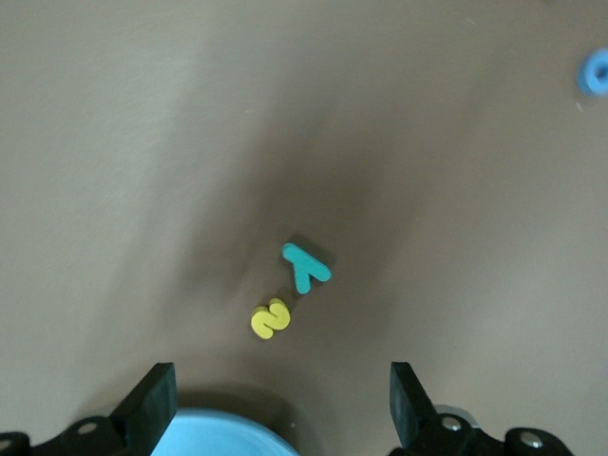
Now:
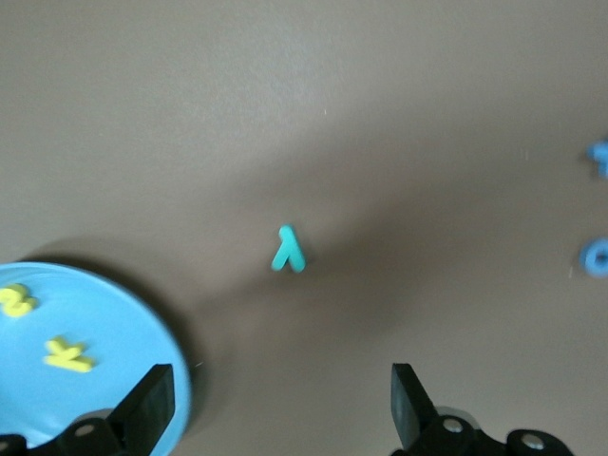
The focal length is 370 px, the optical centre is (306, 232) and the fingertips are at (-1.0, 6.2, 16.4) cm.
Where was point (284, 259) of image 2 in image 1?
[306, 277]
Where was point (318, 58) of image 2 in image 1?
[205, 62]
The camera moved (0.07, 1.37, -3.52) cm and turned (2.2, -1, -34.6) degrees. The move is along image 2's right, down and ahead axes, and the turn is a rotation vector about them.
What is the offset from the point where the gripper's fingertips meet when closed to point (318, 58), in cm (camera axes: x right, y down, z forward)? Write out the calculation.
Match in image 1: (205, 62)
Lens distortion: small
Without the rotation = (205, 62) rotated by (-2.2, 1, 34.6) degrees = (321, 54)
Shift in y = 54 - 58 = -4 px, too small to triangulate
Depth ≈ 23.4 cm
Right of the camera = (x - centre x) * depth / focal length = (318 - 306) * 23.4 / 370 = 0.8 cm
Down from the camera = (y - centre y) * depth / focal length = (58 - 232) * 23.4 / 370 = -11.0 cm
Offset = (right, down, depth) - fingertips = (0.8, -11.0, 23.4) - (-1.0, 6.2, 16.4) = (1.8, -17.2, 7.0) cm
Is that point where the fingertips would close? no
